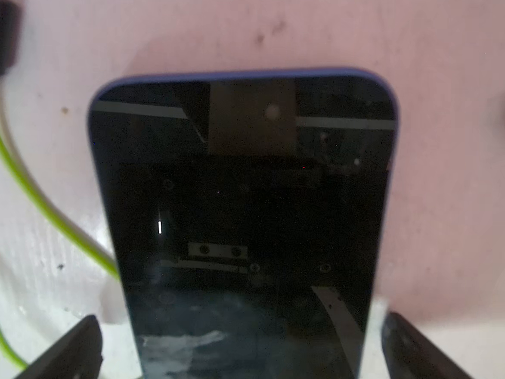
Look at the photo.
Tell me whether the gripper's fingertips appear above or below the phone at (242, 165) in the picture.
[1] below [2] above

1

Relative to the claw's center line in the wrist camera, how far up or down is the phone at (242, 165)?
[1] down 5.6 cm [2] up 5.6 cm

2

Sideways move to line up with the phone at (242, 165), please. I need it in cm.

left 0.1 cm

